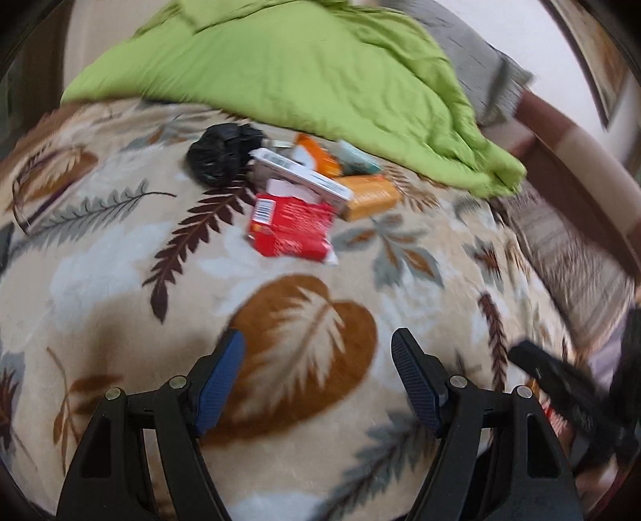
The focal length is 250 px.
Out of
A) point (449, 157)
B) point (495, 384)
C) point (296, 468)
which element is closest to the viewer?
point (296, 468)

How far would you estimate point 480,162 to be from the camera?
54.8cm

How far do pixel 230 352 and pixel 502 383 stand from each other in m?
0.31

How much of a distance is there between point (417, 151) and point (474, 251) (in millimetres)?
267

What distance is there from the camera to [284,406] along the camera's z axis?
0.467ft

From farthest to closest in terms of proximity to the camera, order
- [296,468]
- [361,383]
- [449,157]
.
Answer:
[449,157] > [361,383] > [296,468]

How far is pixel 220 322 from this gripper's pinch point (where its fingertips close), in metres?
0.08

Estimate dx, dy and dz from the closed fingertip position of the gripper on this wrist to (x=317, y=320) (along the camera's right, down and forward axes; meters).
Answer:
(-0.001, 0.008, 0.065)

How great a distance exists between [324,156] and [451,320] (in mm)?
244

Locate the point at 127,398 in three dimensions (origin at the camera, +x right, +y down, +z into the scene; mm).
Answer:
(-71, 49, 61)

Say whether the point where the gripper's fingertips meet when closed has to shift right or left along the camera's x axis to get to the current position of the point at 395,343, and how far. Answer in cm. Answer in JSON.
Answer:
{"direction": "right", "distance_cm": 3.7}

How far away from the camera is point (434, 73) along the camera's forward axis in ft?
1.65

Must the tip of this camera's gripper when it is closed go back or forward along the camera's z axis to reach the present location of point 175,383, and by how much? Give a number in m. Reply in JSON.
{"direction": "back", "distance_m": 0.061}

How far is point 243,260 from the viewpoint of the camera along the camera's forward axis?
8.13 inches

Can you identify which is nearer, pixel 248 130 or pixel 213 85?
pixel 248 130

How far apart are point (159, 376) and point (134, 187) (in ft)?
0.65

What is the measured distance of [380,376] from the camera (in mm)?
180

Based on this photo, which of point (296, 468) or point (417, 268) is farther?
point (417, 268)

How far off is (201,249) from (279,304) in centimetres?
8.3

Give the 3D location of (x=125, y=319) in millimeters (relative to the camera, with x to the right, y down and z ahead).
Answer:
(-137, 37, 131)

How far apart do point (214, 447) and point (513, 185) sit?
888 mm

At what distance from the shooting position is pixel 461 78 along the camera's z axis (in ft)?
1.88

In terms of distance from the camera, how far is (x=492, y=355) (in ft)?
0.78

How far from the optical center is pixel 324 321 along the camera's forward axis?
19.8cm

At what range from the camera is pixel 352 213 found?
0.29m

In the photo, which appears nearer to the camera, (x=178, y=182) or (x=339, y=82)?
(x=178, y=182)

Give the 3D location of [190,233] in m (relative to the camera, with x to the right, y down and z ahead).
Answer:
(-0.116, -0.030, 0.199)
